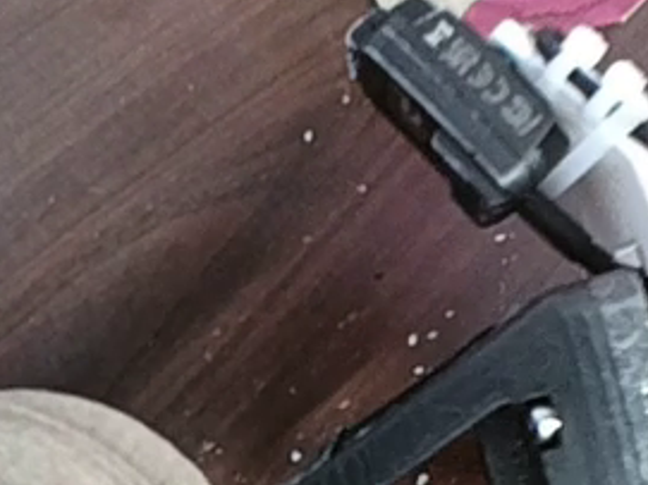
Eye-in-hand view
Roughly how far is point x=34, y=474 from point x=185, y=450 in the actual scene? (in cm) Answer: Roughly 15.1 cm
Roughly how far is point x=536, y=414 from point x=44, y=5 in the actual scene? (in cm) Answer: Roughly 23.2 cm
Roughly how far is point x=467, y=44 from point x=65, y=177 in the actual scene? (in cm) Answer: Roughly 14.6 cm
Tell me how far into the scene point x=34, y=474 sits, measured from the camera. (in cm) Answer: Roughly 9.0 cm
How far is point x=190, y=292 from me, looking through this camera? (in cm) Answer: Roughly 25.3 cm
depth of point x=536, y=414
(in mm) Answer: Roughly 134 mm
